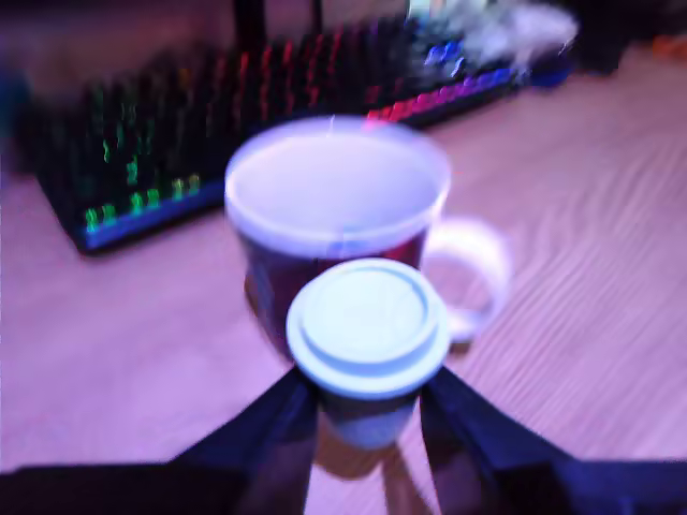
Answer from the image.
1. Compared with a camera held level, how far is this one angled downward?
~42°
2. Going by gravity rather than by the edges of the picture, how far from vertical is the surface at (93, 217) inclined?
~46°
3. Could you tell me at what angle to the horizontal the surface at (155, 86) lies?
~6°
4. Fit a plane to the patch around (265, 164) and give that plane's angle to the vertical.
~14°
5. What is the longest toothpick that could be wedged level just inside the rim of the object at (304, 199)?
~7.7 cm
